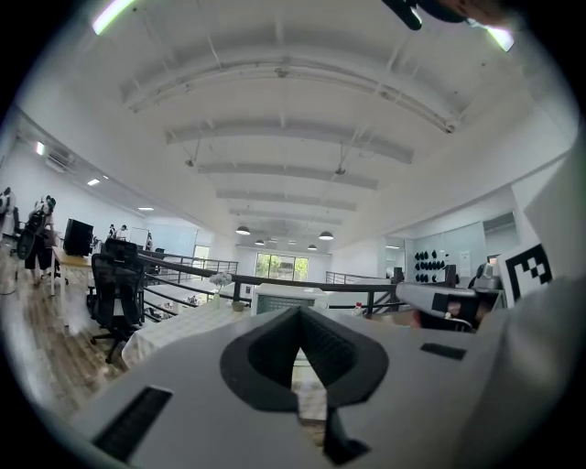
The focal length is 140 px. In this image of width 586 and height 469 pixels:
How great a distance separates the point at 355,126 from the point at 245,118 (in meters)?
2.08

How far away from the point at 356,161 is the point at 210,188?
16.235 feet

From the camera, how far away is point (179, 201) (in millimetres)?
3376

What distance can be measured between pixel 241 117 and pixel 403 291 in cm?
320.9

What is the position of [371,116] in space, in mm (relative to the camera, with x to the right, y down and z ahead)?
(1323, -2078, 1761)

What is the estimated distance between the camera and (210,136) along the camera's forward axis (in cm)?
221.6

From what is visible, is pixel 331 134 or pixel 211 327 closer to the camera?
pixel 211 327

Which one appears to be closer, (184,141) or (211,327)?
(211,327)

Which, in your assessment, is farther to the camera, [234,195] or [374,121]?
[234,195]

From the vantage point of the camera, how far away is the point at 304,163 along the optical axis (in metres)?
3.38

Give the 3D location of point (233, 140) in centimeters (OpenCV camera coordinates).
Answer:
(-142.7, -220.9, 264.7)

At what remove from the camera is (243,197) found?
4.98 metres

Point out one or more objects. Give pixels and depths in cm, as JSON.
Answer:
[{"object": "oven", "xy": [287, 298], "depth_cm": 72.7}]

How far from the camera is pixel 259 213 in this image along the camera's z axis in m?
6.01

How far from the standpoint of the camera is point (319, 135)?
228.7cm

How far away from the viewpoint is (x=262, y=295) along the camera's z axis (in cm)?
71.1

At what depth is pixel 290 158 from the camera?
321.1 cm

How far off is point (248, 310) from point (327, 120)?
3.07m
